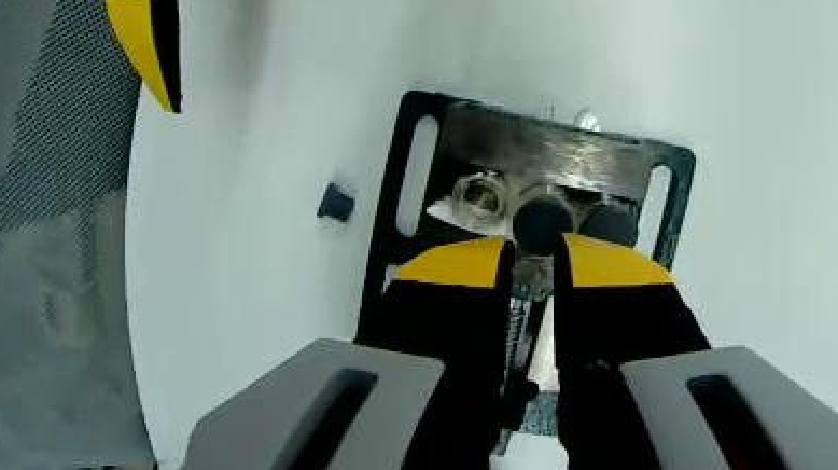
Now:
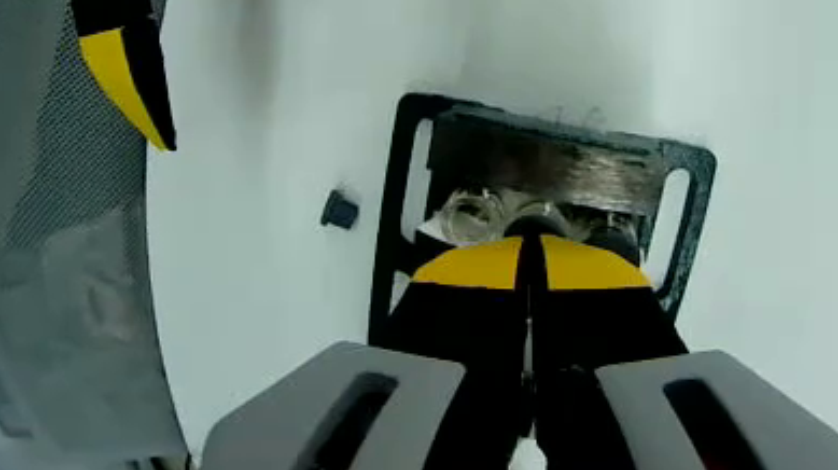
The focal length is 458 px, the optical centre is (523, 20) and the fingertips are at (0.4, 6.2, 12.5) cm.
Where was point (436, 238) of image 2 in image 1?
[448, 224]
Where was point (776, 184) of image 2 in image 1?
[749, 183]
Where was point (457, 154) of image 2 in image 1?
[469, 139]
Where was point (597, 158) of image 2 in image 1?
[597, 145]
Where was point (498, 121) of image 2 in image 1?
[503, 113]
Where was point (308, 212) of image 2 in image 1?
[304, 204]
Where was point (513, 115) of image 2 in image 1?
[511, 111]
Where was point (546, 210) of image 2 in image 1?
[547, 193]
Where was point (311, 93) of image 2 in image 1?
[312, 84]
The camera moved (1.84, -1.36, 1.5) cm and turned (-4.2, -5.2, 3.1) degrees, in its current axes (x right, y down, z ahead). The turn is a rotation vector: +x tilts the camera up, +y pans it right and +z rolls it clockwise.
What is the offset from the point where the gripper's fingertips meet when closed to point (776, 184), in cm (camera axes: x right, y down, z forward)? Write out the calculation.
Match in image 1: (749, 183)
Lens distortion: too large to triangulate
Estimated depth ≈ 16.6 cm
Right of the camera ≈ 10.8 cm
Down from the camera ≈ 7.0 cm
Offset = (right, down, depth) - fingertips = (10.8, 7.0, 16.6) - (0.4, 6.2, 12.5) = (10.4, 0.8, 4.1) cm
Between the fingers? no
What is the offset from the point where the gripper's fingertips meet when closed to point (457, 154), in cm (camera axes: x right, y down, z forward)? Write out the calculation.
Match in image 1: (469, 139)
Lens distortion: small
Corrected for the turn = (469, 139) rotated by (4.2, 5.2, -3.1) degrees = (517, 105)
Parallax in x = 517 - 457 = 60 px
Pixels from centre = 517 - 523 = -6 px
Depth = (focal length × move right - pixels from centre × move ahead) / parallax = (458 × 1.84 - (-6) × 1.5) / 60 = (842.72 - (-9)) / 60 = 851.72 / 60 = 14.2 cm
Right of the camera ≈ -2.1 cm
Down from the camera ≈ 4.3 cm
Offset = (right, down, depth) - fingertips = (-2.1, 4.3, 14.2) - (0.4, 6.2, 12.5) = (-2.5, -1.9, 1.7) cm
Between the fingers? no
